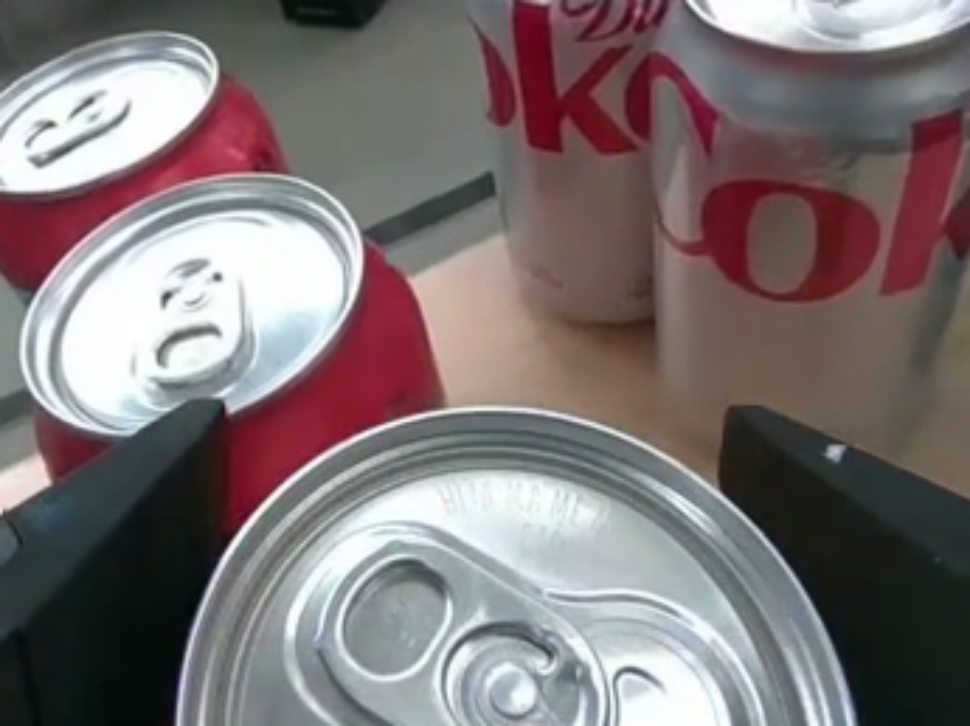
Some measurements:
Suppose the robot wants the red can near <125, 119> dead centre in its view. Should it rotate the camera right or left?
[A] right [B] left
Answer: [B]
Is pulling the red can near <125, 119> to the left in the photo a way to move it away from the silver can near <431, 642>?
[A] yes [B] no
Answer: [A]
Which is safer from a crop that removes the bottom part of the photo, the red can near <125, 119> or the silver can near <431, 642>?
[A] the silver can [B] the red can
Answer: [B]
